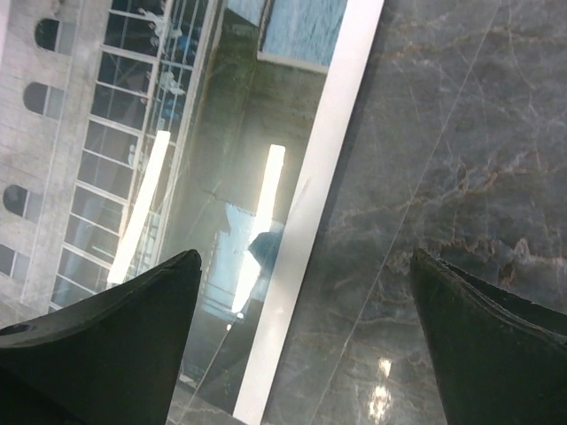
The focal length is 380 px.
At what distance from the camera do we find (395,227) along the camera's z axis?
15.2cm

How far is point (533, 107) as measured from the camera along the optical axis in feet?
0.432

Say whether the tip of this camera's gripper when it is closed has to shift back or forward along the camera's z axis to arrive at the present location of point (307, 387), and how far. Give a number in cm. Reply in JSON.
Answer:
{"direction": "forward", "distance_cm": 2.1}

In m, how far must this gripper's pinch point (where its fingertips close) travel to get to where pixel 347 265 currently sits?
0.023

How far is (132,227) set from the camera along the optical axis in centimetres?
20.0

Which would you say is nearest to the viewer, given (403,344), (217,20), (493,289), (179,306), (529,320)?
(529,320)

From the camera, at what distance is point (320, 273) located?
0.166 metres

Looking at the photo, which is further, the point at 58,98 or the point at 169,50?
the point at 58,98

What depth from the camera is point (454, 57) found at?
0.141 m

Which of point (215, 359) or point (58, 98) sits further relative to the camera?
point (58, 98)

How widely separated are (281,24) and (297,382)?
0.157m

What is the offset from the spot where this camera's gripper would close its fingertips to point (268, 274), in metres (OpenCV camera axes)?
(-0.015, 0.010, 0.023)

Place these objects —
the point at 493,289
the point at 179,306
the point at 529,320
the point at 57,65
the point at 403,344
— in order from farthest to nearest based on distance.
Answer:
1. the point at 57,65
2. the point at 403,344
3. the point at 179,306
4. the point at 493,289
5. the point at 529,320

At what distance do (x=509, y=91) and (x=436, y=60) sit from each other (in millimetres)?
29

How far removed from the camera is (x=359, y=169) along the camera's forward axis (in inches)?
6.18

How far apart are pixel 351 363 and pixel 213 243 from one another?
0.082 metres

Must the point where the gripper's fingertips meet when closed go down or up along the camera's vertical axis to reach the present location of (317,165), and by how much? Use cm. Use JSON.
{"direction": "up", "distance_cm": 3.7}

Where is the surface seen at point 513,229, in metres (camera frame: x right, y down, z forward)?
(0.085, 0.006, 0.136)

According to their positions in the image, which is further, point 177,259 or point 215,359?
point 215,359

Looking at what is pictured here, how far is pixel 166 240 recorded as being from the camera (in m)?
0.193

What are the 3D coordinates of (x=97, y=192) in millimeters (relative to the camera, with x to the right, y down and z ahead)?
(-98, -10, 208)

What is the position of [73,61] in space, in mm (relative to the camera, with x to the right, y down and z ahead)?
(-112, -80, 210)

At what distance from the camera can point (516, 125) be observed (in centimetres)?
13.4

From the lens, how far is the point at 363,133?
0.155 m

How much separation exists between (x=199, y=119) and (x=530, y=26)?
0.138m

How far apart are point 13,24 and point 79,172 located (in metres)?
0.097
